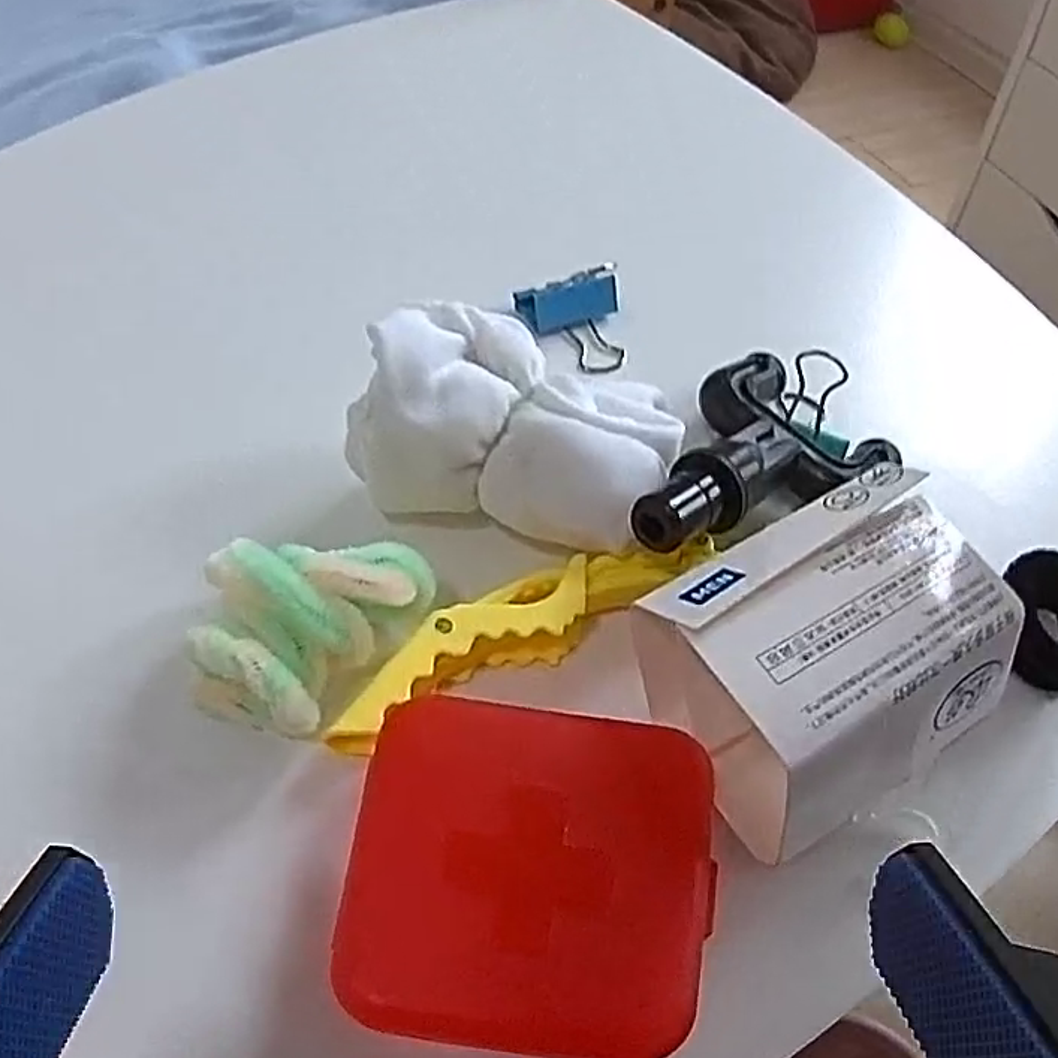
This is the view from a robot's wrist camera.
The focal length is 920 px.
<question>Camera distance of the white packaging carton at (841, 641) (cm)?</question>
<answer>Around 15.5 cm</answer>
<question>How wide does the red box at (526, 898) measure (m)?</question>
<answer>Around 0.062 m</answer>
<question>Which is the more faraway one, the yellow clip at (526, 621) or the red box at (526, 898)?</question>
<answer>The yellow clip</answer>
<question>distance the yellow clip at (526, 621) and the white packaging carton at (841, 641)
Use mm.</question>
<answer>Around 62 mm</answer>
